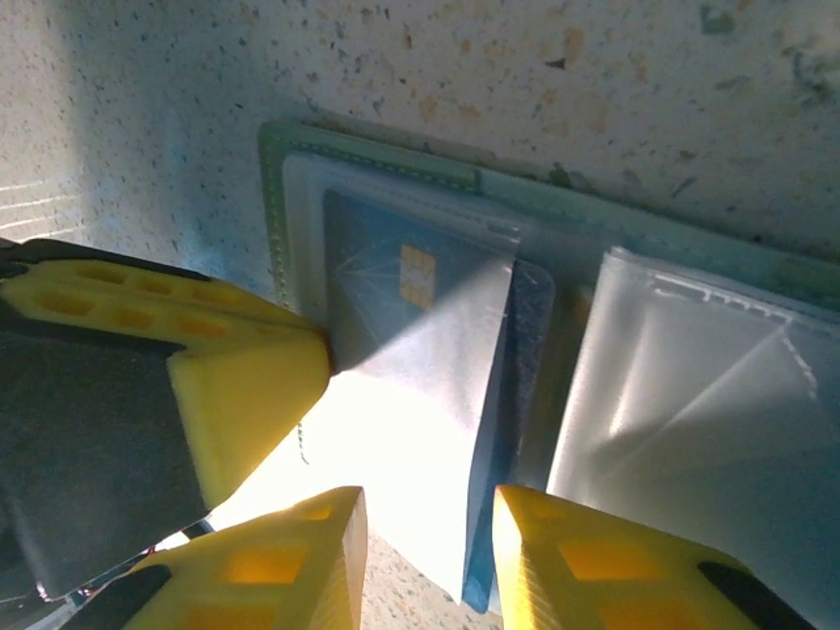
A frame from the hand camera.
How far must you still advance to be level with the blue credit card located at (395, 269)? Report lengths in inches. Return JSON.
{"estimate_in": 1}
